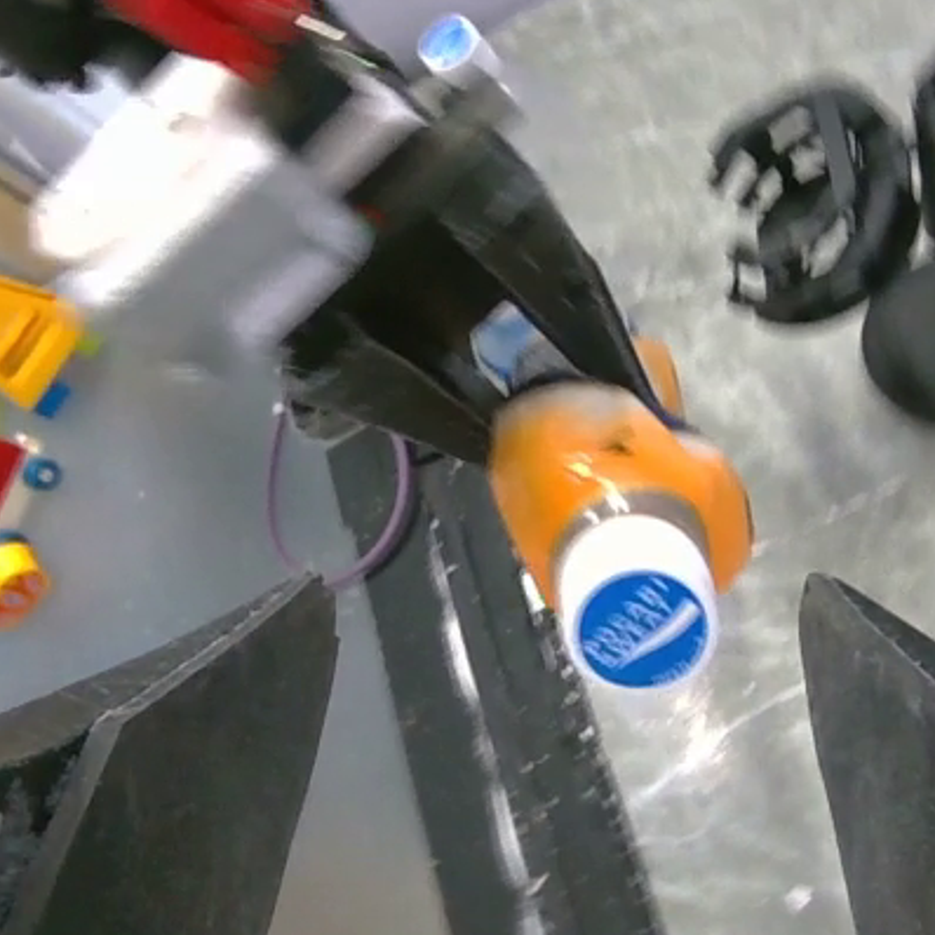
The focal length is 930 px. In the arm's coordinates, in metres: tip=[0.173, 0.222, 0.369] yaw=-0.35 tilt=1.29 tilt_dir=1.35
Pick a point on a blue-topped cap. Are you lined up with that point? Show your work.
Blue-topped cap: pixel (642, 600)
Where the gripper would land, going straight down: (624, 623)
Offset right in the image ~ 0.004 m
Offset up in the image ~ 0.005 m
Image right, in the arm's axes = (cos(yaw), sin(yaw)) = (cos(-0.35), sin(-0.35)) = (0.939, -0.343)
Image up, in the arm's axes = (-sin(yaw), cos(yaw)) = (0.343, 0.939)
Move = offset right * image right + offset up * image up = 0.004 * (0.939, -0.343) + 0.005 * (0.343, 0.939) = (0.005, 0.003) m
New position = tip + move = (0.173, 0.222) + (0.005, 0.003) = (0.178, 0.225) m
Distance to move = sqrt(0.005**2 + 0.003**2) = 0.006 m
Lined up (within 0.02 m)? 0.006 < 0.02, so yes
